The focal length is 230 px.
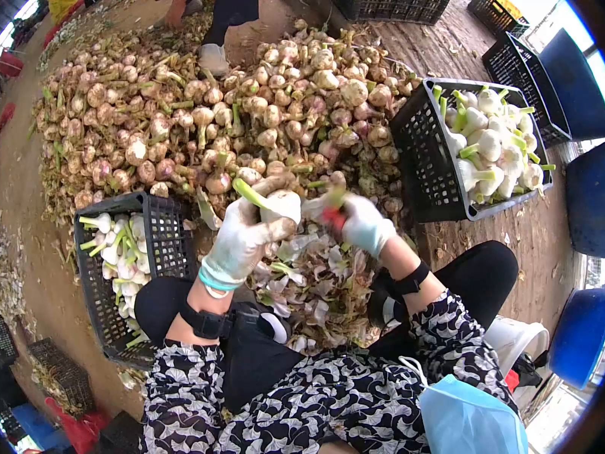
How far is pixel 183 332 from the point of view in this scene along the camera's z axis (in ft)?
0.803

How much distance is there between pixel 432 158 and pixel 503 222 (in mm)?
419

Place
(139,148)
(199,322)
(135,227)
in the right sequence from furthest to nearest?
(135,227)
(139,148)
(199,322)

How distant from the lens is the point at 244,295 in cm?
58.7

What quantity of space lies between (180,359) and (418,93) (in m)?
0.621

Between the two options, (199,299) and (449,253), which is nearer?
(199,299)

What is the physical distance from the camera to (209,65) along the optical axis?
530 mm

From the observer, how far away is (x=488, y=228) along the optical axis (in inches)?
21.90

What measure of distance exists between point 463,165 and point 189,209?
0.691 meters

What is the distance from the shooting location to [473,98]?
36.0 centimetres

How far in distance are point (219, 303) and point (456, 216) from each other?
0.447m

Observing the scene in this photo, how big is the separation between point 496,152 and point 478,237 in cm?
35.5

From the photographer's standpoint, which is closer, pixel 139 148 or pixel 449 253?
pixel 139 148

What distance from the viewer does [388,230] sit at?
0.330m

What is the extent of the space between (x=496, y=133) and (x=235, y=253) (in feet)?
1.595

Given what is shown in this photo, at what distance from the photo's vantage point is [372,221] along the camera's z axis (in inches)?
12.97

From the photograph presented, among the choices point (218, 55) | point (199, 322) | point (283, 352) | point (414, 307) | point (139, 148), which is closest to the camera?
point (199, 322)

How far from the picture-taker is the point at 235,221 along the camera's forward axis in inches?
10.08

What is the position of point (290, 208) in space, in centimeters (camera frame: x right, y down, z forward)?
(-1.4, -2.1, 26.3)

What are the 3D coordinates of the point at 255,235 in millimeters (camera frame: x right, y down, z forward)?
(-48, 9, 239)

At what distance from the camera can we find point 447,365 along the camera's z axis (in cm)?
21.6

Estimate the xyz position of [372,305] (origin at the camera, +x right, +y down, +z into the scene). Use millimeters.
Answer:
(201, 223, 617)
